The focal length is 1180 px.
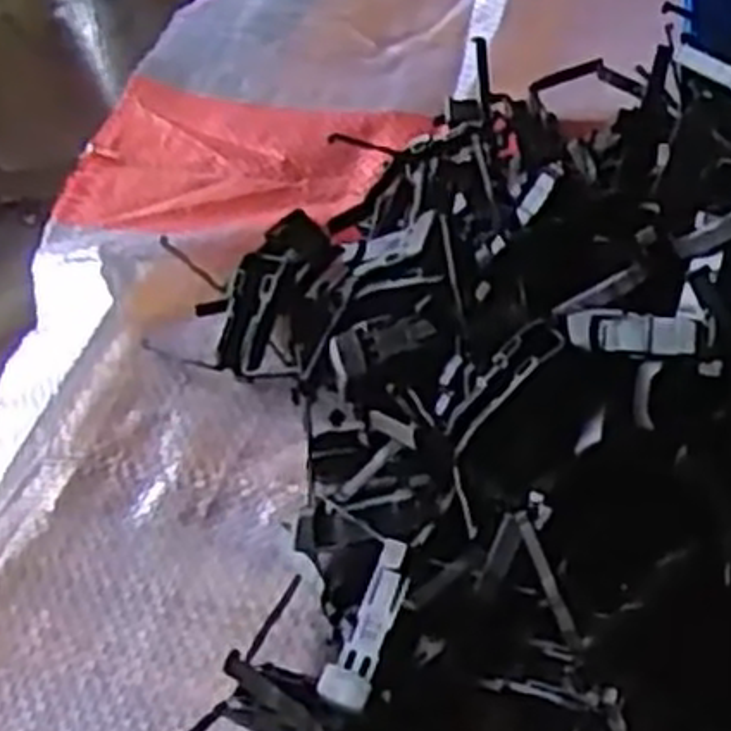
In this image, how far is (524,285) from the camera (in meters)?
0.381

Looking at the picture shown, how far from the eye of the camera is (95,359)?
474 mm

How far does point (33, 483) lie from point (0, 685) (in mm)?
77

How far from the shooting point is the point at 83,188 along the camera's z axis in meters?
0.537

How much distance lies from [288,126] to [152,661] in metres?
0.265

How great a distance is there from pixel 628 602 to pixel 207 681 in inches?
5.62

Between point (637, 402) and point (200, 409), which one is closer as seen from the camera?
point (637, 402)

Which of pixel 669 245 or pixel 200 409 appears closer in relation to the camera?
pixel 669 245

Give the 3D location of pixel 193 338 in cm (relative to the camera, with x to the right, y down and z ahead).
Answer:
(-6.7, -1.1, 47.3)

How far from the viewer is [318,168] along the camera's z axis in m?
0.539

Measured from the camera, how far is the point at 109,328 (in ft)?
1.585

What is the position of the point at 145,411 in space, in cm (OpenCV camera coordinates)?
(-8.2, 1.6, 45.4)

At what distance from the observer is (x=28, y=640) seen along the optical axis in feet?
1.312

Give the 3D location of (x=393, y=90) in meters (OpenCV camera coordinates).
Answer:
(0.014, -0.137, 0.573)

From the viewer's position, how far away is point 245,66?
0.592 meters

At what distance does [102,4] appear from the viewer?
49.77 inches

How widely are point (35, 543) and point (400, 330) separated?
147 millimetres

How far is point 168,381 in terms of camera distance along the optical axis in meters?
0.462

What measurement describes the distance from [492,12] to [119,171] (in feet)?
0.689

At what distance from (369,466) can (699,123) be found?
151 mm
